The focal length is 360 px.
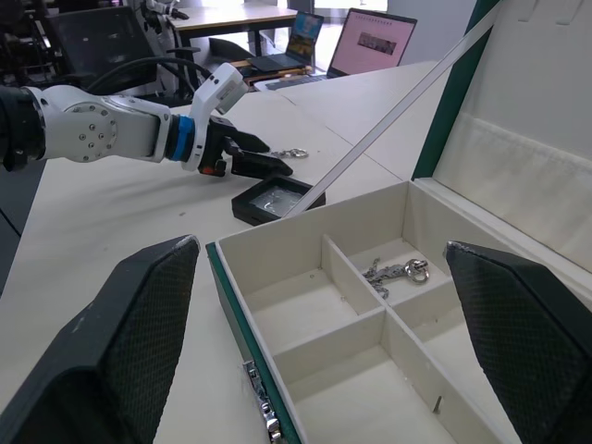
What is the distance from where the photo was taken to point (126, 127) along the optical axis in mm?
342

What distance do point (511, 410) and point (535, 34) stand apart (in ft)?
0.774

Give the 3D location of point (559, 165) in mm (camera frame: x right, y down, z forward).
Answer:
(160, -35, 217)

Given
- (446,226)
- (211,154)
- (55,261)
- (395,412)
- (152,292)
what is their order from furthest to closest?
(211,154) > (55,261) > (446,226) > (395,412) > (152,292)

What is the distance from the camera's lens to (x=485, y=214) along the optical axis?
0.848 feet

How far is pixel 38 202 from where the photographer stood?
1.336 feet

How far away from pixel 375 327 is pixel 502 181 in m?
0.135

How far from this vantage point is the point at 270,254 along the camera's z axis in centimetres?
26.7

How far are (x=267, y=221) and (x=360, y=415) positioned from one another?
7.18 inches

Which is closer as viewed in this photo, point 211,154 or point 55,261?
point 55,261

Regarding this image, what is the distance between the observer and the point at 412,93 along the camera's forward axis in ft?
0.812

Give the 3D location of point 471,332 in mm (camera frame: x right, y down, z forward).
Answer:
(44, 28, 91)

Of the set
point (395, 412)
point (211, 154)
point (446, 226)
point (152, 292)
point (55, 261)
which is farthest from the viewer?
point (211, 154)

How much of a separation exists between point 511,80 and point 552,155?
2.23 inches

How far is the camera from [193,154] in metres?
0.384

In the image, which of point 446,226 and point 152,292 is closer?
point 152,292

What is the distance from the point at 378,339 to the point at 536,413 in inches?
6.73

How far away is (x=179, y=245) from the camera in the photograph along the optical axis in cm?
8.7

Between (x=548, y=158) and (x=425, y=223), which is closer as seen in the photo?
(x=548, y=158)

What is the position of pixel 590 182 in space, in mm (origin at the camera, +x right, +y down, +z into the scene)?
(167, -22, 203)

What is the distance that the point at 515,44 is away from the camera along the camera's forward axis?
0.753 ft

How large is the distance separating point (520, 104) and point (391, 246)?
14.3 centimetres

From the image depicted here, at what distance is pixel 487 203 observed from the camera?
262mm
